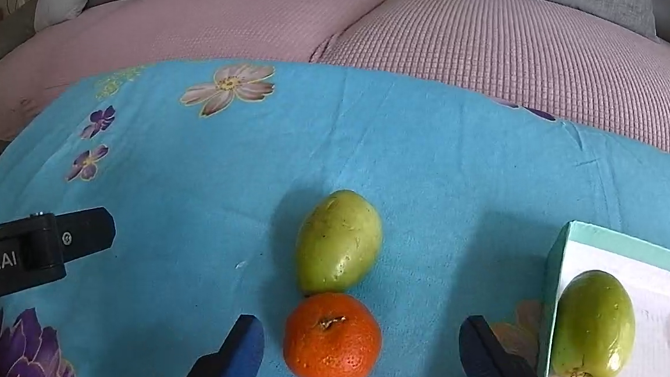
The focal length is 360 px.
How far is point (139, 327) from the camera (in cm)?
14.9
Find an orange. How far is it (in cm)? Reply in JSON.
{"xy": [332, 342], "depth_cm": 12.2}
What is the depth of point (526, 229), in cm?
18.1
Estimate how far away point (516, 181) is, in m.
0.202
